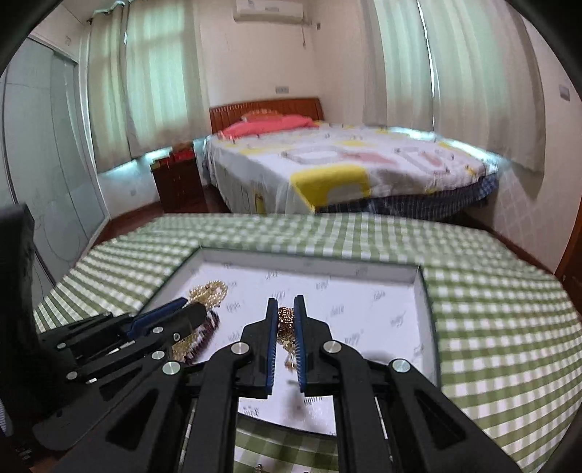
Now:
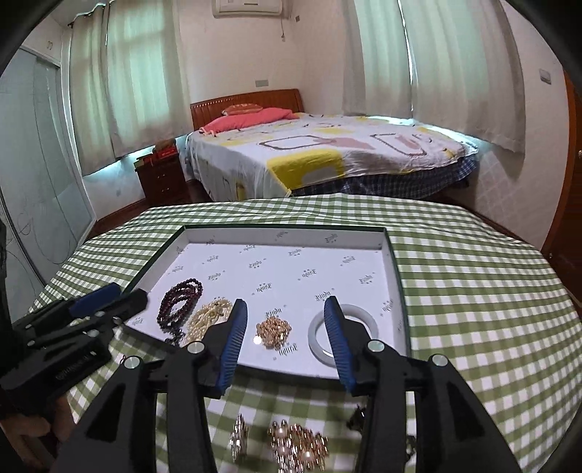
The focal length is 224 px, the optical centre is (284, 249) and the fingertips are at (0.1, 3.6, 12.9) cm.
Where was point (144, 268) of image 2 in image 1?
[158, 290]
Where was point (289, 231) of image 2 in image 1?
[315, 263]
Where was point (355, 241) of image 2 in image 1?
[386, 275]
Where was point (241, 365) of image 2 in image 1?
[265, 421]
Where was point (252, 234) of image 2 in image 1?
[275, 261]
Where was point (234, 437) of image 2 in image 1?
out of view
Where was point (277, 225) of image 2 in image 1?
[303, 254]
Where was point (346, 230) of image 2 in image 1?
[377, 264]
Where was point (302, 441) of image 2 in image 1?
out of view
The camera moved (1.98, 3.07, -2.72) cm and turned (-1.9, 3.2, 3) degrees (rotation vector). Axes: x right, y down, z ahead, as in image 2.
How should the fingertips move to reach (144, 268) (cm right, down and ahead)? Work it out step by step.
In image 1: (158, 290)
Lens distortion: too large to triangulate
Estimated depth ≈ 27.9 cm
Right of the camera ≈ -20.5 cm
Down from the camera ≈ 2.7 cm
From the fingertips = (right, down, depth) - fingertips = (-20.5, 2.7, 27.9) - (0.1, 3.6, 12.9) = (-20.6, -0.9, 15.0) cm
If I closed now, would that point be between the fingertips? no
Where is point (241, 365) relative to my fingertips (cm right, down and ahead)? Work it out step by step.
In image 1: (265, 421)
Lens distortion: too large to triangulate
Estimated depth ≈ 15.6 cm
Right of the camera ≈ -3.4 cm
Down from the camera ≈ 9.0 cm
From the fingertips = (right, down, depth) - fingertips = (-3.4, 9.0, 15.6) - (0.1, 3.6, 12.9) = (-3.5, 5.4, 2.7) cm
If I closed now, would that point be between the fingertips? no
